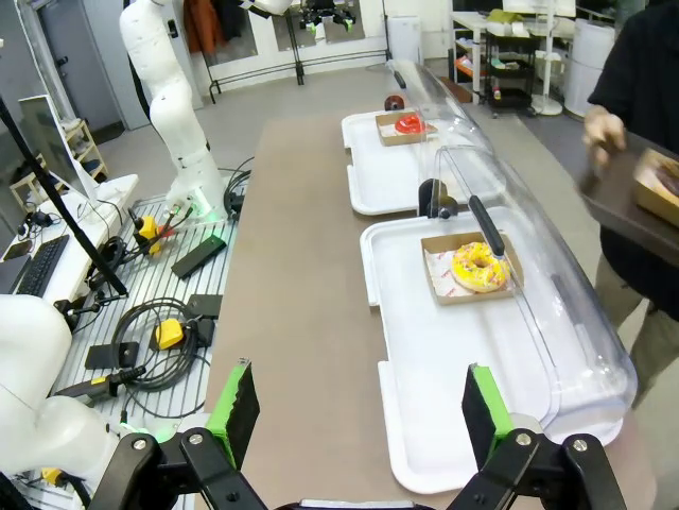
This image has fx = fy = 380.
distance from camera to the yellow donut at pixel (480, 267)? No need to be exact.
Approximately 0.6 m

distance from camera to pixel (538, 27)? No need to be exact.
Approximately 2.5 m

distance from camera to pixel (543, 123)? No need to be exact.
Approximately 2.7 m

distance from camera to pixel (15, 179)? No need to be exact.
Approximately 2.1 m

